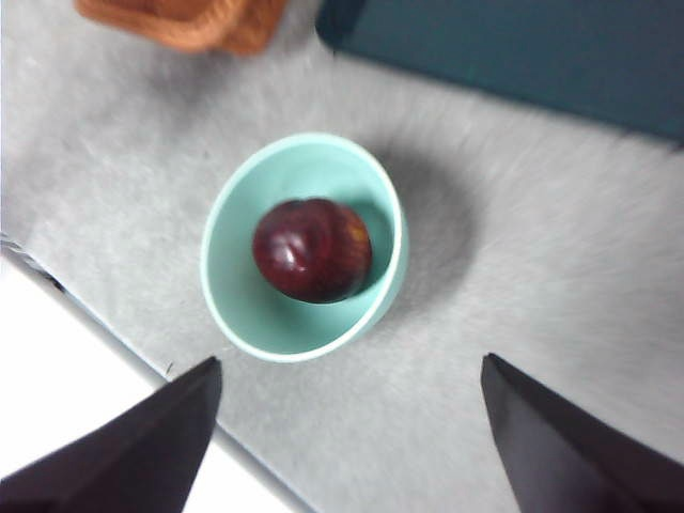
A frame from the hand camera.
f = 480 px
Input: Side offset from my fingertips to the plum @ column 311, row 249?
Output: left 2.0 cm
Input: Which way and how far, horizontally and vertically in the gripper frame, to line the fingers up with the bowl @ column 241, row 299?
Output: left 6.3 cm and down 5.1 cm
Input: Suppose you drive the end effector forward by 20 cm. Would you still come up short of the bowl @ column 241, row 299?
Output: no
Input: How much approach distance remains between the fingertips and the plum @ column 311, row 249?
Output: 12.2 cm
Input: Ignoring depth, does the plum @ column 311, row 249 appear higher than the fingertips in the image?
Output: yes
